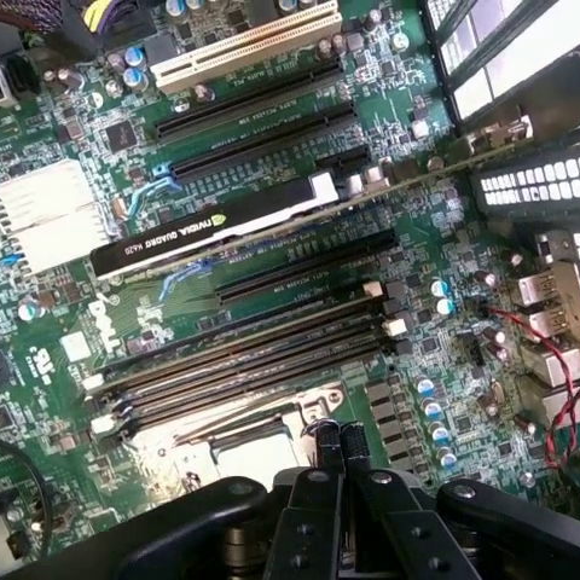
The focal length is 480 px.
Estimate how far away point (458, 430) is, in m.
0.245
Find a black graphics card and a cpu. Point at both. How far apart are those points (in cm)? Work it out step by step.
Black graphics card: pixel (207, 233), depth: about 16.0 cm
Cpu: pixel (244, 457), depth: about 23.9 cm
Gap across the image: about 10.2 cm
Depth gap = 23.9 - 16.0 = 7.9 cm
Distance = sqrt(gap across the image^2 + depth gap^2) = sqrt(10.2^2 + 7.9^2) = 12.9 cm
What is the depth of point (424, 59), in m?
0.218
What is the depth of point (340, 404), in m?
0.242
